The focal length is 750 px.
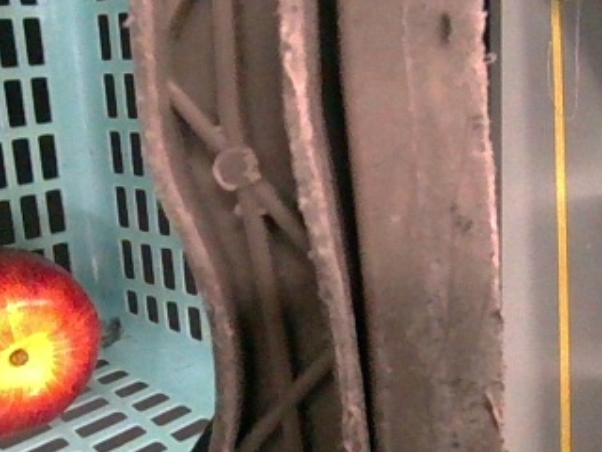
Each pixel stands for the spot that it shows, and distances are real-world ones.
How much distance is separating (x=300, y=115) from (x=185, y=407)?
276 millimetres

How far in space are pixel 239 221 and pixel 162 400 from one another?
10.68 inches

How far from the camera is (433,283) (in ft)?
0.23

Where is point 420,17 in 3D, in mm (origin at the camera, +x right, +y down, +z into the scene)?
(11, -18, 67)

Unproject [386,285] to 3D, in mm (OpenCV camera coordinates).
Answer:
(8, 5, 69)

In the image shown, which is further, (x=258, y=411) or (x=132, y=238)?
(x=132, y=238)

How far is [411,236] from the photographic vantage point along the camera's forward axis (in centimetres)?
6.9

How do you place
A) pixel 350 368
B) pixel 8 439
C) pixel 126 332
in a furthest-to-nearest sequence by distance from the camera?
pixel 126 332 > pixel 8 439 > pixel 350 368

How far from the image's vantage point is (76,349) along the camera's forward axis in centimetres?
29.3

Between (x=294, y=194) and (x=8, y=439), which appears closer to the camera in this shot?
(x=294, y=194)

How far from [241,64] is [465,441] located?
0.133ft

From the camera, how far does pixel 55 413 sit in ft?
0.97

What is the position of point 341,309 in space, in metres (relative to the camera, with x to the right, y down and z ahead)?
(0.004, 0.008, 0.068)

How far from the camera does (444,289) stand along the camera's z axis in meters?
0.07

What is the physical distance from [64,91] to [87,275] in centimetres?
9.0

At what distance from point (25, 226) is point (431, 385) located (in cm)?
30.8

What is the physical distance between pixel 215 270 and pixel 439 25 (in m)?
0.03

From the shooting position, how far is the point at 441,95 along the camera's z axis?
2.68 inches

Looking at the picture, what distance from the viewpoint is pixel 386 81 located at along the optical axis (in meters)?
0.07

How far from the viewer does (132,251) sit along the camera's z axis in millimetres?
354

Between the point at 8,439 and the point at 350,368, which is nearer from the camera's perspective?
the point at 350,368

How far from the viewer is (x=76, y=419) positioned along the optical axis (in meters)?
0.32

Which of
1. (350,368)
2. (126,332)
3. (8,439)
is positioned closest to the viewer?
(350,368)
